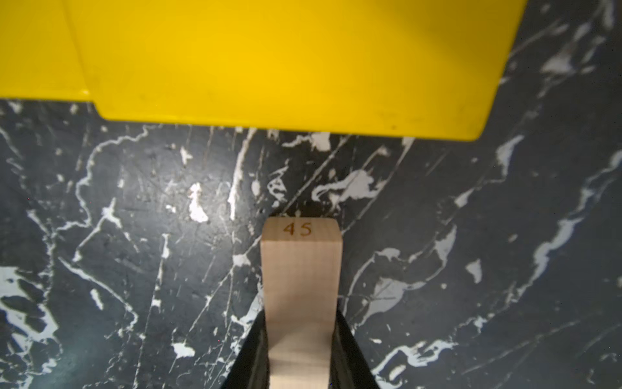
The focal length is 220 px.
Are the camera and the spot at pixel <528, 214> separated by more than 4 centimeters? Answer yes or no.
yes

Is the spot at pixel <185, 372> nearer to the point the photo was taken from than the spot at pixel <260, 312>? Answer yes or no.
no

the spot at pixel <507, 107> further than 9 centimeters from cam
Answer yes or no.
no

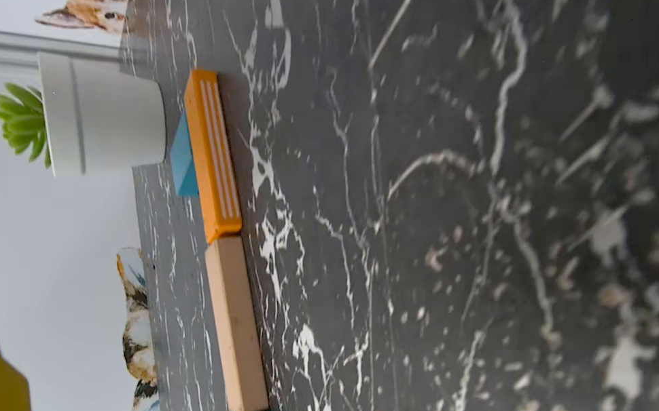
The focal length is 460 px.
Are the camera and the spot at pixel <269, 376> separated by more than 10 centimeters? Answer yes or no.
yes

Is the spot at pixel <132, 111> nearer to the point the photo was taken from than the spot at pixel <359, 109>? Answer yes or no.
no

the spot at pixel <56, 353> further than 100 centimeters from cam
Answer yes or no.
no

